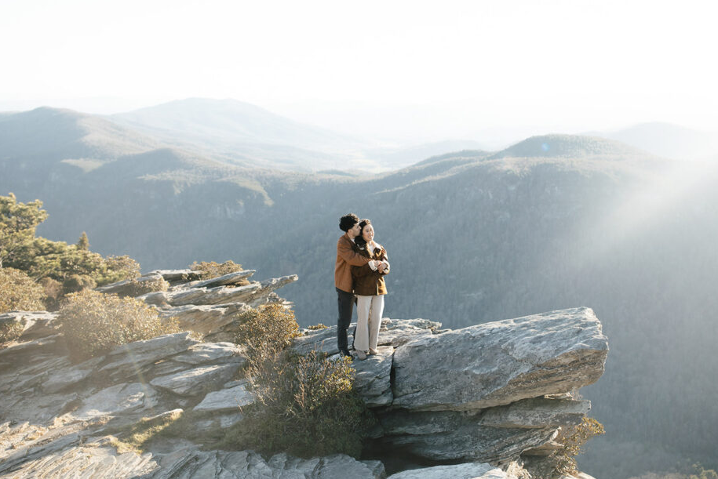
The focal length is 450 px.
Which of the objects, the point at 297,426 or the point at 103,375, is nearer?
the point at 297,426

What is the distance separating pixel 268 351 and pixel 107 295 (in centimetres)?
877

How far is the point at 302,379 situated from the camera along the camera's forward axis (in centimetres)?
1247

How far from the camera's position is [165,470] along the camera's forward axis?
36.2 ft

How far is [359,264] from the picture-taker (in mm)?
11615

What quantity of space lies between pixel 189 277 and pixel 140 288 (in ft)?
12.7

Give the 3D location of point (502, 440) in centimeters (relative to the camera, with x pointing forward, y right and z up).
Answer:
(1237, 393, -550)

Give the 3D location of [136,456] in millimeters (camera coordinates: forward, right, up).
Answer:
(11565, -5571, -5461)

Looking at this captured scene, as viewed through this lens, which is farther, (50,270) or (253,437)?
(50,270)

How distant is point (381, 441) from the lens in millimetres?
13505

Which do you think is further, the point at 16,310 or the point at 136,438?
the point at 16,310

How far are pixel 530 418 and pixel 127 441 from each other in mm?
10825

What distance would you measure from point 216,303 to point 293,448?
11441 millimetres

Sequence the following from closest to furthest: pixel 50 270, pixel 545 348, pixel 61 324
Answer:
pixel 545 348, pixel 61 324, pixel 50 270

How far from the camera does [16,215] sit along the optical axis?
99.2 feet

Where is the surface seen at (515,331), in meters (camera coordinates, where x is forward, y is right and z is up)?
(12.79, 4.45, -2.62)

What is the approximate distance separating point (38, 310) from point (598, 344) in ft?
71.0

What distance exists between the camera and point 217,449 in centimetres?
1214

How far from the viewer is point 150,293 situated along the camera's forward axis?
69.4ft

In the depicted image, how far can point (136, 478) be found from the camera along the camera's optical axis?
10690mm

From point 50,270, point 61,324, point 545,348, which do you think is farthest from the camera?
point 50,270

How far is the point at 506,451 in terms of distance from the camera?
12.3m

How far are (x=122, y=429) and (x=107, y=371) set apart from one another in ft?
11.3
